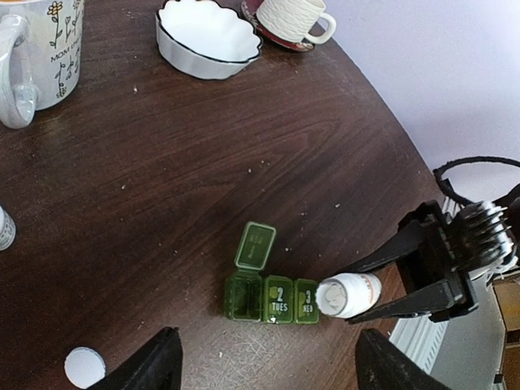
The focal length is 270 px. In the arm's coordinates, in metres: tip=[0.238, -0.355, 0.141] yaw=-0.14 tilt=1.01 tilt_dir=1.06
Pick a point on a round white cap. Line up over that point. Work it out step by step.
Round white cap: pixel (85, 369)
Going straight down, the gripper lands at: (186, 336)
Offset right in the picture ≈ -0.076 m
Offset up in the picture ≈ -0.034 m
Picture right, in the arm's axes = (cos(yaw), sin(yaw)) = (cos(-0.14), sin(-0.14)) = (0.990, -0.140)
Picture up, in the arm's axes = (-sin(yaw), cos(yaw)) = (0.140, 0.990)
Move = offset right × picture right + offset up × picture up = -0.076 × (0.990, -0.140) + (-0.034) × (0.140, 0.990) = (-0.080, -0.023) m
Target = tip + move = (0.238, -0.355) + (-0.080, -0.023) = (0.158, -0.378) m
Length of the move = √((-0.080)² + (-0.023)²) = 0.083 m
Lined up to begin with (within 0.02 m)? 0.083 ≥ 0.02, so no
